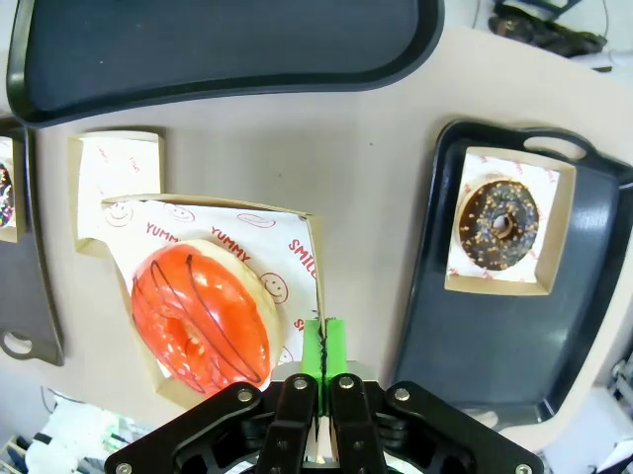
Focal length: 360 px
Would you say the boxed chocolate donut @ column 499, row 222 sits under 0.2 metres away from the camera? Nope
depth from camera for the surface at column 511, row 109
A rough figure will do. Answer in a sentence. In camera coordinates, the surface at column 511, row 109 has a depth of 0.32 metres.
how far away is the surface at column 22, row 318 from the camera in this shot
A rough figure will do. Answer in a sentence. The camera depth at the surface at column 22, row 318 is 0.45 metres.
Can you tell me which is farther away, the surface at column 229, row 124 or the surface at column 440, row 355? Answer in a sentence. Of the surface at column 229, row 124 and the surface at column 440, row 355, the one sitting further away is the surface at column 440, row 355.
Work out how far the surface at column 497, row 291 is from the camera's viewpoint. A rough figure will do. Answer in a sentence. In this image, the depth of the surface at column 497, row 291 is roughly 0.35 metres.
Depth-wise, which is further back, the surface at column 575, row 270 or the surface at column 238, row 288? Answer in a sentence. Ranking the surface at column 575, row 270 and the surface at column 238, row 288 by depth, the farther comes out as the surface at column 575, row 270.
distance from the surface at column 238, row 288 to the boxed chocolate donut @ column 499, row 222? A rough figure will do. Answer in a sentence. A string stretched from the surface at column 238, row 288 to the boxed chocolate donut @ column 499, row 222 would measure 0.28 metres.
